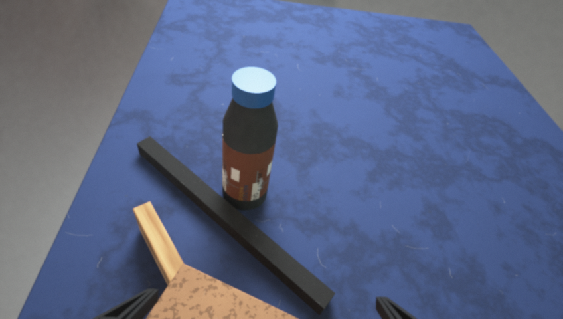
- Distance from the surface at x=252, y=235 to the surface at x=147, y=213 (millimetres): 84
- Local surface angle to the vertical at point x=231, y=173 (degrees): 0
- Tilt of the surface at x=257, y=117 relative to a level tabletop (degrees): 72
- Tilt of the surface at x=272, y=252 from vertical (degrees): 90
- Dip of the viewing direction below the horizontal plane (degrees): 47
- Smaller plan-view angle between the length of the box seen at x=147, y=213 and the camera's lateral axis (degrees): 54
